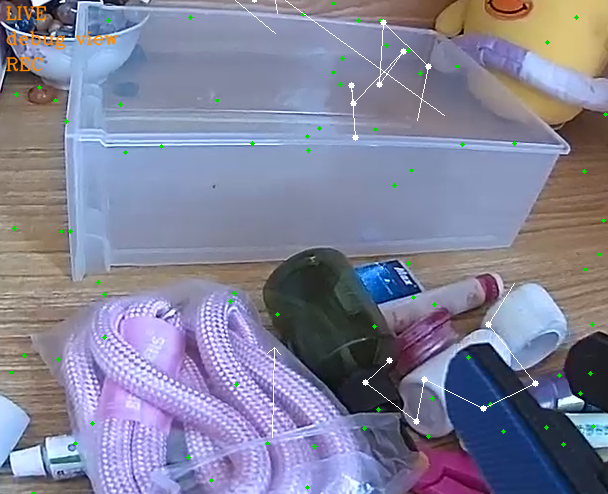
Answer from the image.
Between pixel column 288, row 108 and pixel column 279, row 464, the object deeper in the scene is pixel column 288, row 108.
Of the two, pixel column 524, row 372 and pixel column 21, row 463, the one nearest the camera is pixel column 21, row 463.
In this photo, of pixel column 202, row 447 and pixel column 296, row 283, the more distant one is pixel column 296, row 283.
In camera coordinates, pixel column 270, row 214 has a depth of 10.5 inches.
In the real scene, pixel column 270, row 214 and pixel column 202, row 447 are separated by 5.0 inches, point to point.
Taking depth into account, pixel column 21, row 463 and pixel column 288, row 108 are 12.1 inches apart.
